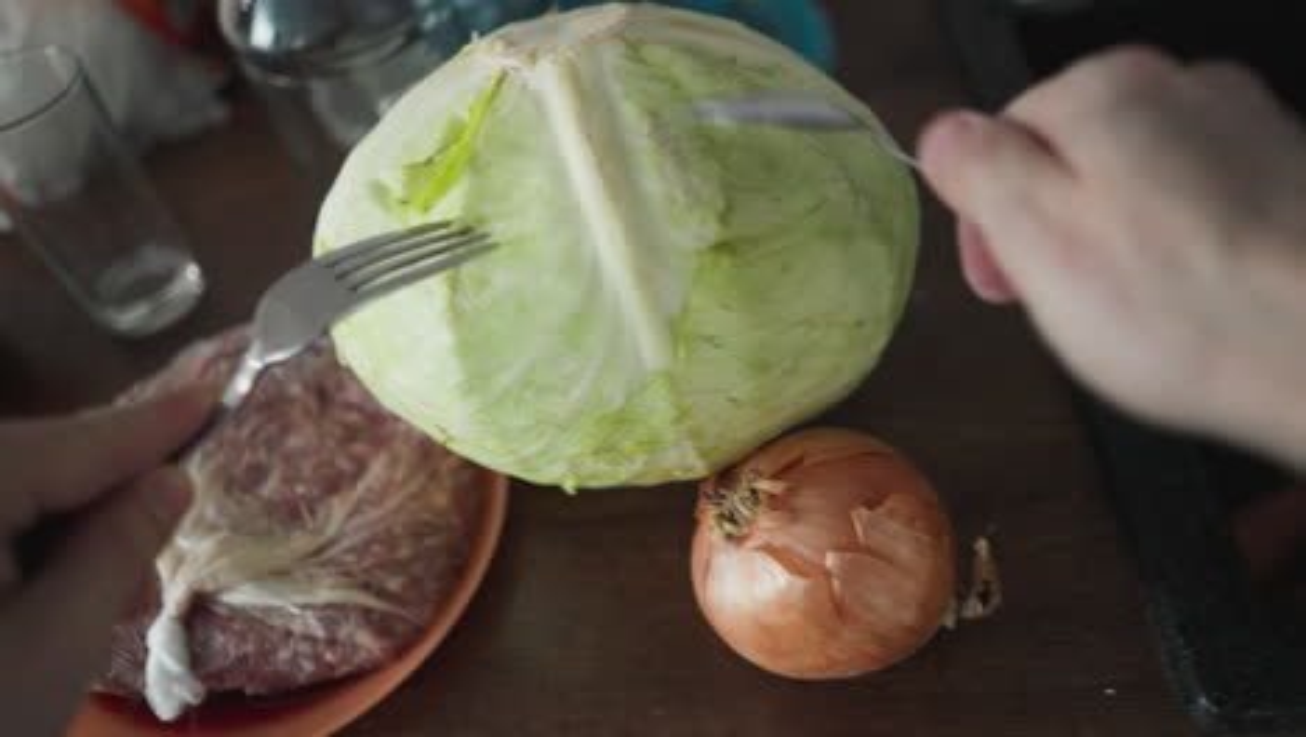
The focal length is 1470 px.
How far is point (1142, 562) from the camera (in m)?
0.493
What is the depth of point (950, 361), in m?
0.560
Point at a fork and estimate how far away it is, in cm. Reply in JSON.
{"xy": [336, 300], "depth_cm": 42.8}
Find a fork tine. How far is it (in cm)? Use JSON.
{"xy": [411, 258], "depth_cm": 42.4}
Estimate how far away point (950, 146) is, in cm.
36.7
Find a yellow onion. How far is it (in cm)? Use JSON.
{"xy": [824, 556], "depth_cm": 45.1}
